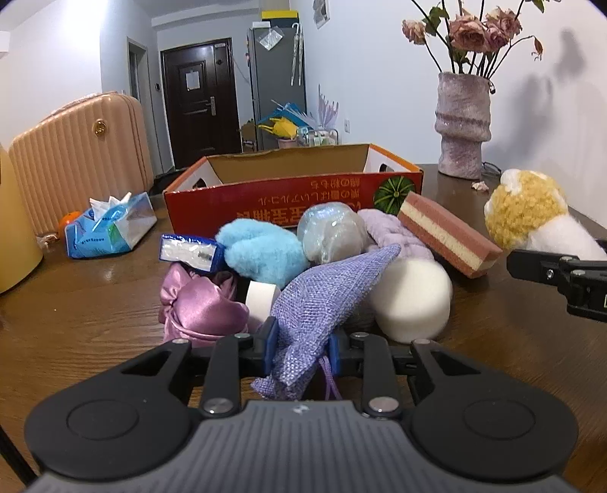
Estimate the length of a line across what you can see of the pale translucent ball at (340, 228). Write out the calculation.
True span ≈ 5.9 cm
Edges: (302, 243), (362, 220)
Apparent span = √((362 − 302)² + (243 − 220)²) = 64 px
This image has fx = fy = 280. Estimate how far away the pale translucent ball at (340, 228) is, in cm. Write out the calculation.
Depth = focal length × true span ÷ apparent span = 280 × 5.9 ÷ 64 = 25.8 cm
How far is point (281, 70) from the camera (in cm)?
252.3
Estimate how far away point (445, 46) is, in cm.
70.4
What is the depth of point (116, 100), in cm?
36.0
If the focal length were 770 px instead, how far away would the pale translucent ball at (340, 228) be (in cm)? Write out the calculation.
Depth = focal length × true span ÷ apparent span = 770 × 5.9 ÷ 64 = 71.0 cm
